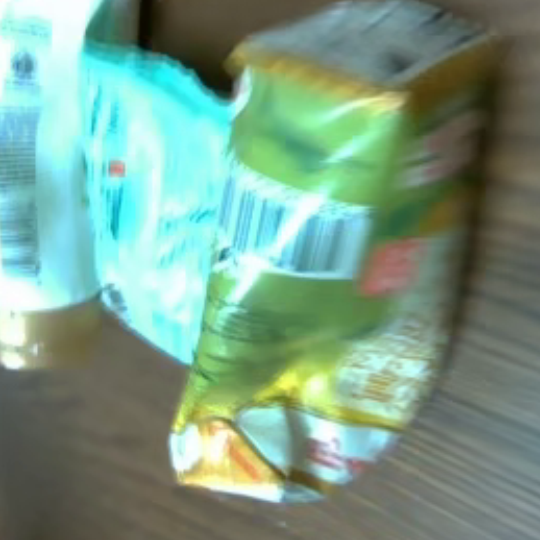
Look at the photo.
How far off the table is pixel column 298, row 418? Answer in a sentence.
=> It's 3.7 centimetres up.
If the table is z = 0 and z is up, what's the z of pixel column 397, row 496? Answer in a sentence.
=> It's 0.0 centimetres up.
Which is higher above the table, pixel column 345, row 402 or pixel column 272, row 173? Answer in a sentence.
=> It's pixel column 272, row 173.
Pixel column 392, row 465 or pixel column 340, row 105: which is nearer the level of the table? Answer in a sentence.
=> It's pixel column 392, row 465.
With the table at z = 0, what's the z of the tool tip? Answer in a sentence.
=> The drop is 10.0 centimetres.
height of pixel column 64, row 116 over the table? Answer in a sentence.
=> It's 3.0 centimetres up.
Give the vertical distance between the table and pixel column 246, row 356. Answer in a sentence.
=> Its height is 5.7 centimetres.
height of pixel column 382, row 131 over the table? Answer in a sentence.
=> It's 5.5 centimetres up.
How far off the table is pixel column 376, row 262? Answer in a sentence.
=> Its height is 4.6 centimetres.
